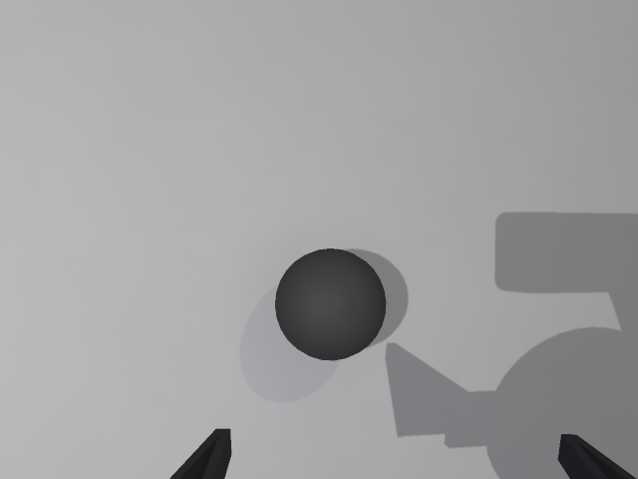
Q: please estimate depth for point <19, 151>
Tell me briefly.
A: 0.243 metres from the camera.
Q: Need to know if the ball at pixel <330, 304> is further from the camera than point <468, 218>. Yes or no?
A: No
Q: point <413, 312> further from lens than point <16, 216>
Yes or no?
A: Yes
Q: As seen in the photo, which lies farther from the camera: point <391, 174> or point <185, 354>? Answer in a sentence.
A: The more distant is point <391, 174>.
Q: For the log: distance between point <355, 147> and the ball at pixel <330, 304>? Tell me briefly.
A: Somewhere around 0.113 metres.
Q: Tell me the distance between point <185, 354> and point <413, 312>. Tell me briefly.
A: Approximately 0.133 metres.
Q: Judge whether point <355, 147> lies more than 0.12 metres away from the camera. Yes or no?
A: Yes
